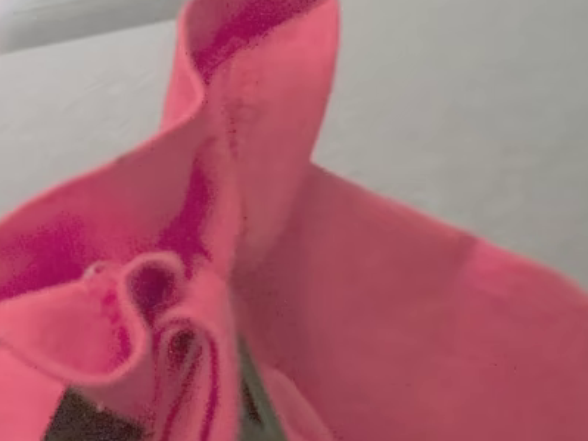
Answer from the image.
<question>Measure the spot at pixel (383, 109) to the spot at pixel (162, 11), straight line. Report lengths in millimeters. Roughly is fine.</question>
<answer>326</answer>
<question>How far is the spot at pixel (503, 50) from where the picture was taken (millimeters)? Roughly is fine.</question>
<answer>327</answer>
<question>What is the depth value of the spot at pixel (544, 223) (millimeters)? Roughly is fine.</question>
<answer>253</answer>
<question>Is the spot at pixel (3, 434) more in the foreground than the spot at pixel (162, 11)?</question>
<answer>yes</answer>
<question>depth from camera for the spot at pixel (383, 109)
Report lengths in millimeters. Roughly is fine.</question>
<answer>314</answer>
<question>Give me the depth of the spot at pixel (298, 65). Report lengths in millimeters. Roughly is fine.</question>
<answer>125</answer>
